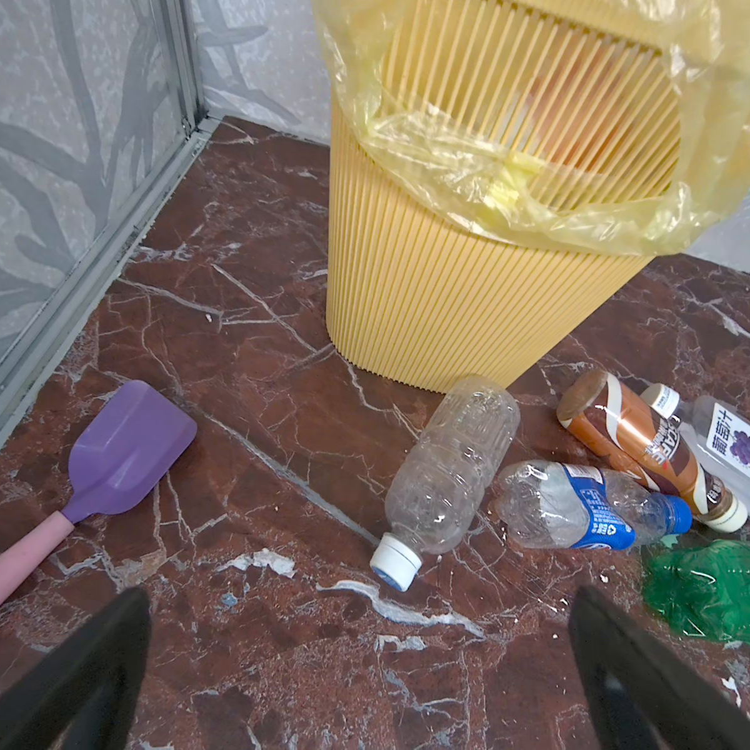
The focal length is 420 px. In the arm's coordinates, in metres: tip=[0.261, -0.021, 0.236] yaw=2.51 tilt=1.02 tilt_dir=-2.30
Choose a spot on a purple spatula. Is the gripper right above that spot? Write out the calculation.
Purple spatula: pixel (130, 447)
Spot straight below the gripper: (300, 636)
Offset right in the image ≈ -0.135 m
Offset up in the image ≈ 0.113 m
Image right, in the arm's axes = (cos(yaw), sin(yaw)) = (cos(2.51), sin(2.51)) = (-0.807, 0.590)
Image up, in the arm's axes = (-sin(yaw), cos(yaw)) = (-0.590, -0.807)
Move = offset right × image right + offset up × image up = -0.135 × (-0.807, 0.590) + 0.113 × (-0.590, -0.807) = (0.042, -0.171) m
New position = tip + move = (0.261, -0.021) + (0.042, -0.171) = (0.303, -0.192) m
Distance to move = √(0.042² + (-0.171)²) = 0.176 m
Lined up (within 0.02 m)? 0.176 ≥ 0.02, so no
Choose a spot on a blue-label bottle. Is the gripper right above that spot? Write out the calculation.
Blue-label bottle: pixel (586, 504)
Spot straight below the gripper: (300, 636)
Offset right in the image ≈ 0.205 m
Offset up in the image ≈ 0.078 m
Image right, in the arm's axes = (cos(yaw), sin(yaw)) = (cos(2.51), sin(2.51)) = (-0.807, 0.590)
Image up, in the arm's axes = (-sin(yaw), cos(yaw)) = (-0.590, -0.807)
Move = offset right × image right + offset up × image up = 0.205 × (-0.807, 0.590) + 0.078 × (-0.590, -0.807) = (-0.211, 0.058) m
New position = tip + move = (0.261, -0.021) + (-0.211, 0.058) = (0.050, 0.037) m
Distance to move = √((-0.211)² + 0.058²) = 0.219 m
Lined up (within 0.02 m)? 0.219 ≥ 0.02, so no
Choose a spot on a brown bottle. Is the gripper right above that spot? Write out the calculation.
Brown bottle: pixel (638, 447)
Spot straight below the gripper: (300, 636)
Offset right in the image ≈ 0.265 m
Offset up in the image ≈ 0.123 m
Image right, in the arm's axes = (cos(yaw), sin(yaw)) = (cos(2.51), sin(2.51)) = (-0.807, 0.590)
Image up, in the arm's axes = (-sin(yaw), cos(yaw)) = (-0.590, -0.807)
Move = offset right × image right + offset up × image up = 0.265 × (-0.807, 0.590) + 0.123 × (-0.590, -0.807) = (-0.286, 0.057) m
New position = tip + move = (0.261, -0.021) + (-0.286, 0.057) = (-0.025, 0.036) m
Distance to move = √((-0.286)² + 0.057²) = 0.292 m
Lined up (within 0.02 m)? 0.292 ≥ 0.02, so no
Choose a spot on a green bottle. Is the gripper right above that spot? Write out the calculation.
Green bottle: pixel (727, 591)
Spot straight below the gripper: (300, 636)
Offset right in the image ≈ 0.298 m
Offset up in the image ≈ 0.023 m
Image right, in the arm's axes = (cos(yaw), sin(yaw)) = (cos(2.51), sin(2.51)) = (-0.807, 0.590)
Image up, in the arm's axes = (-sin(yaw), cos(yaw)) = (-0.590, -0.807)
Move = offset right × image right + offset up × image up = 0.298 × (-0.807, 0.590) + 0.023 × (-0.590, -0.807) = (-0.254, 0.157) m
New position = tip + move = (0.261, -0.021) + (-0.254, 0.157) = (0.007, 0.136) m
Distance to move = √((-0.254)² + 0.157²) = 0.299 m
Lined up (within 0.02 m)? 0.299 ≥ 0.02, so no
